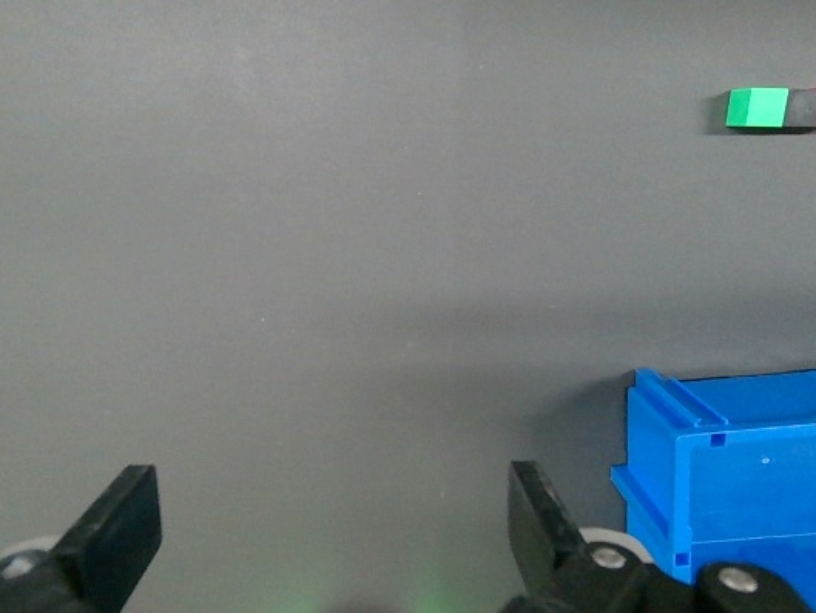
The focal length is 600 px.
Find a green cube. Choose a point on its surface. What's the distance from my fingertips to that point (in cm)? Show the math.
Where the fingertips would meet: pixel (336, 503), depth ≈ 16.4 cm
Green cube: pixel (755, 107), depth ≈ 56.3 cm
Ahead = object depth − fingertip depth = 56.3 − 16.4 = 39.9 cm
Right of the fingertips ≈ 37.3 cm
Down from the fingertips ≈ -22.3 cm
Distance = √(ahead² + right² + down²) = √(39.9² + 37.3² + (-22.3)²) = 59.0 cm
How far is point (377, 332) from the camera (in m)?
0.640
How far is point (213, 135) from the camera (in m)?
0.597
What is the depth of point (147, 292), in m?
0.631
